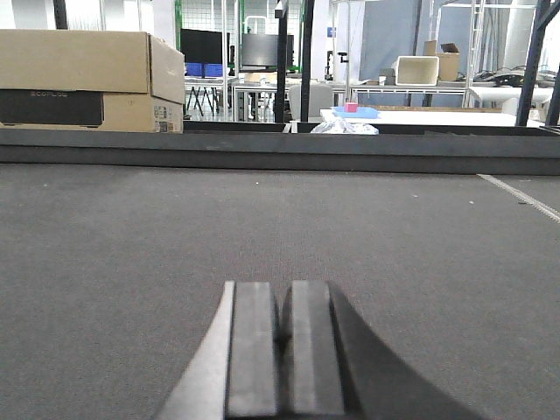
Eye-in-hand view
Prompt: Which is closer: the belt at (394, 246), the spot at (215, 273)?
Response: The spot at (215, 273).

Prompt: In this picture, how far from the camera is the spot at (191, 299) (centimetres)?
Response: 44.7 cm.

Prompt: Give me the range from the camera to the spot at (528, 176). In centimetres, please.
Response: 90.6 cm.

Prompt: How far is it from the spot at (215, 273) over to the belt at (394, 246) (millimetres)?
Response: 241 mm.

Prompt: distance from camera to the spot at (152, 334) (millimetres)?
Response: 392 mm.

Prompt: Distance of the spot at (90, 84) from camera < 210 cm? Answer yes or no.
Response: Yes.

